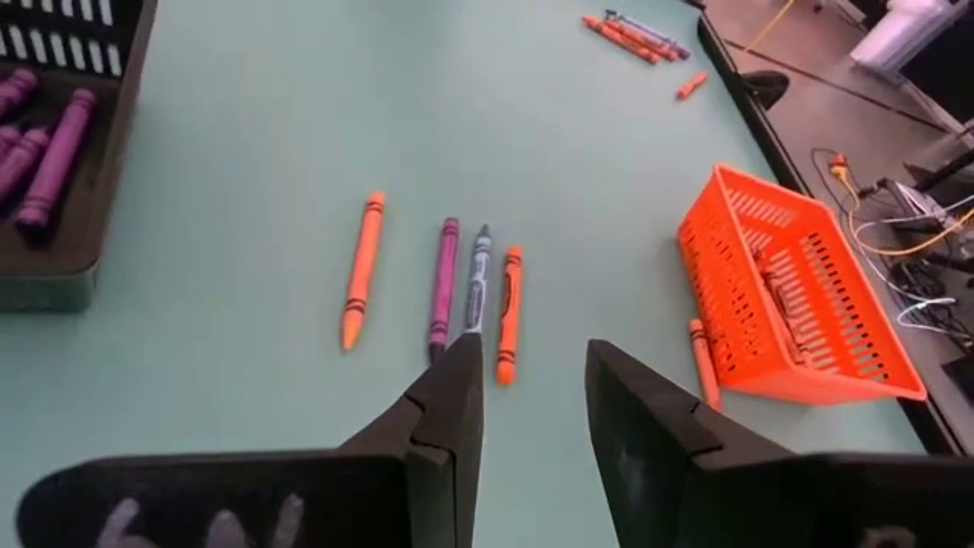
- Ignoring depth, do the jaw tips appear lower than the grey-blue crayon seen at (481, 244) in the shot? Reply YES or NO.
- YES.
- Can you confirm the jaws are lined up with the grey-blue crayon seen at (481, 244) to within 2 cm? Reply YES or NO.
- NO.
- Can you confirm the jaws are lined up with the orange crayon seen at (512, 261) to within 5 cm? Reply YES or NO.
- YES.
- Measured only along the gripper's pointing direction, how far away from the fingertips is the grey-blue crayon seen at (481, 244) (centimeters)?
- ~16.7 cm.
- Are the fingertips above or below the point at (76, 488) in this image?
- Above.
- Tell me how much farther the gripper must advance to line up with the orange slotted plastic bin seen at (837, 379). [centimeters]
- ~13.9 cm.
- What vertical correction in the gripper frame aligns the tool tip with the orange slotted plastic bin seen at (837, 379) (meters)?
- 0.095 m down.
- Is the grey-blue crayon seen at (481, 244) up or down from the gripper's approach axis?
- Down.
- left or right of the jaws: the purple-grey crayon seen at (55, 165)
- Left.
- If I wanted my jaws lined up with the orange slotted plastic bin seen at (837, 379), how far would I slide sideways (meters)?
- 0.179 m to the right.
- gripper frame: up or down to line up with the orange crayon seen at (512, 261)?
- Down.
